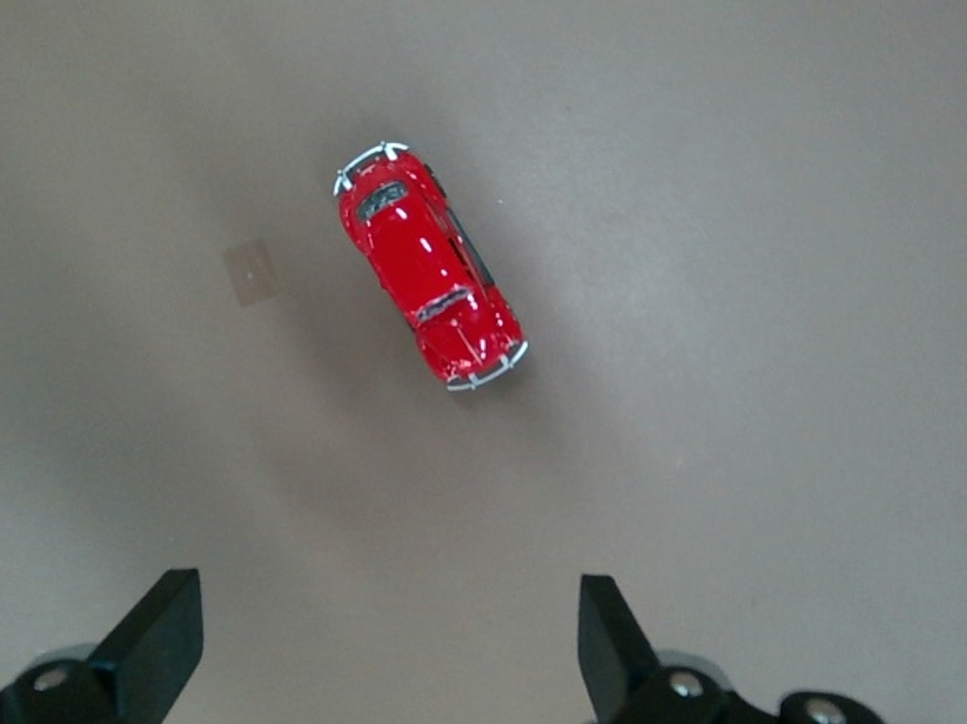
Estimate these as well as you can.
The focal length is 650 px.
Prompt: Estimate the physical length of the small red car from the picture. In centimetres, please.
Response: 11.6 centimeters

Prompt: How wide do my fingers need to spread to hold the small red car in centimetres?
Response: 4.3 centimeters

